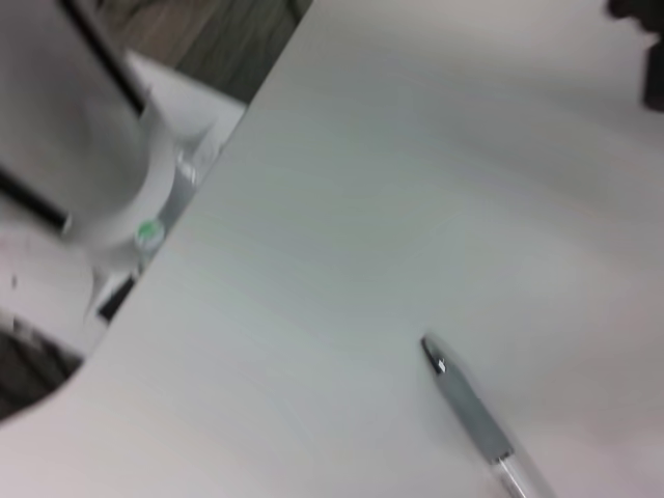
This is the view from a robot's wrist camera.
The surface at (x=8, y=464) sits 259mm from the camera.
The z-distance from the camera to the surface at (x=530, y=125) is 296mm.
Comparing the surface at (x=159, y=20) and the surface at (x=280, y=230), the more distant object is the surface at (x=159, y=20).
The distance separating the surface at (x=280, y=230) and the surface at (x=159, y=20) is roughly 1157mm.
